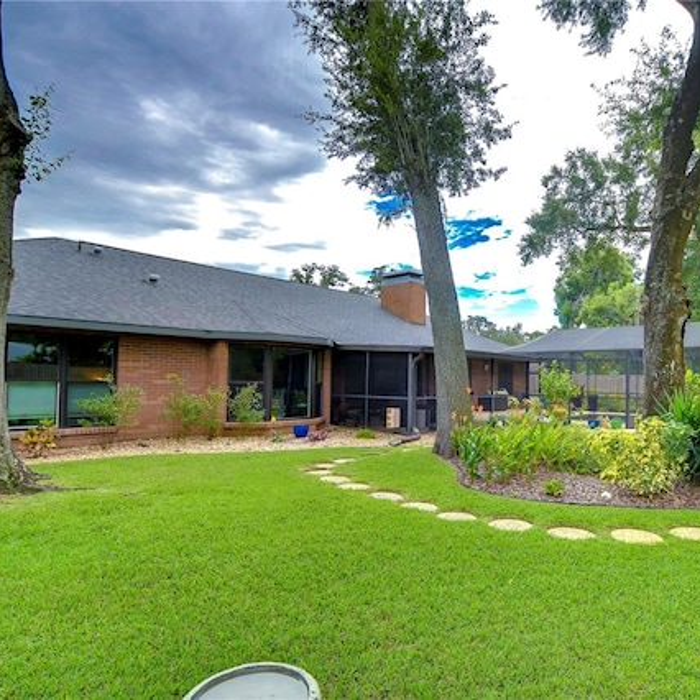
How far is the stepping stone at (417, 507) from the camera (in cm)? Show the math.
Opposite edges: (400, 503), (437, 509)
Real size ≈ 39.4 cm
Size in the image = sqrt((437 - 400)^2 + (509 - 503)^2) = 37 px
Focal length ≈ 510 px
Depth = focal length * real size / size in the image = 510 * 39.4 / 37 = 543.1 cm
